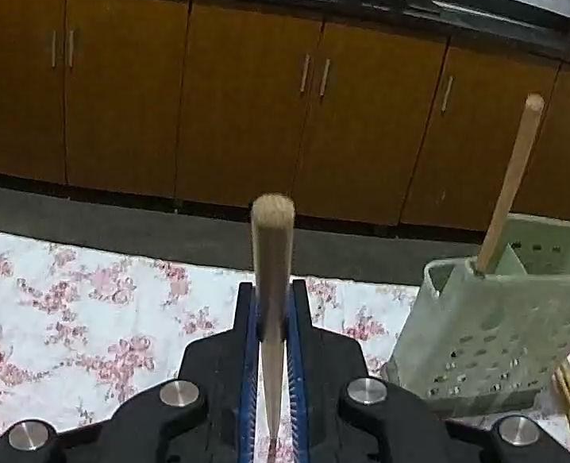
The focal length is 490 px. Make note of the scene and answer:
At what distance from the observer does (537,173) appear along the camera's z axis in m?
1.563

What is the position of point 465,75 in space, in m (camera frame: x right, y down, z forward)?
(0.556, -0.462, 1.371)

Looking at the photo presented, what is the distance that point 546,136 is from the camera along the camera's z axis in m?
1.487

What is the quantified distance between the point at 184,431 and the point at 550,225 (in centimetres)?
31.5

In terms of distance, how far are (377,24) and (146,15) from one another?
660 mm

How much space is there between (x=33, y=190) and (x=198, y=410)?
1.765 m

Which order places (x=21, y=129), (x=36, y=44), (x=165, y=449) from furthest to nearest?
(x=21, y=129)
(x=36, y=44)
(x=165, y=449)

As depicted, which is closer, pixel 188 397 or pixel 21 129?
pixel 188 397

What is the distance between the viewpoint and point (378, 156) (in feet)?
4.987

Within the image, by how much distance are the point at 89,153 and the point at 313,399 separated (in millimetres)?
1573

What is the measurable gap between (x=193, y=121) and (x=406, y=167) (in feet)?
2.264

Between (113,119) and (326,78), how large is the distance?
66.4cm

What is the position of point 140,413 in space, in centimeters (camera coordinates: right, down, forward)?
(-2.2, 2.9, 7.1)

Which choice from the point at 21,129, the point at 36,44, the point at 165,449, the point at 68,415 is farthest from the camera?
the point at 21,129

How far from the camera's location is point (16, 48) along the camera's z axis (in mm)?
1271

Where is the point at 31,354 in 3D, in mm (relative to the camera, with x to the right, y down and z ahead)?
(-184, 95, 319)

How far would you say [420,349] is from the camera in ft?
1.018

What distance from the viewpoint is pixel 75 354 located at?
1.088 ft

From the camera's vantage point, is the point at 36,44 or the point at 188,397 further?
the point at 36,44

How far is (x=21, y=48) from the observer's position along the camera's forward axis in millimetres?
1271

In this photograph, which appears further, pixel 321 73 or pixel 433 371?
pixel 321 73

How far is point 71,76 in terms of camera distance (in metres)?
1.336

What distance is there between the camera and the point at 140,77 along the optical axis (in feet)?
4.436
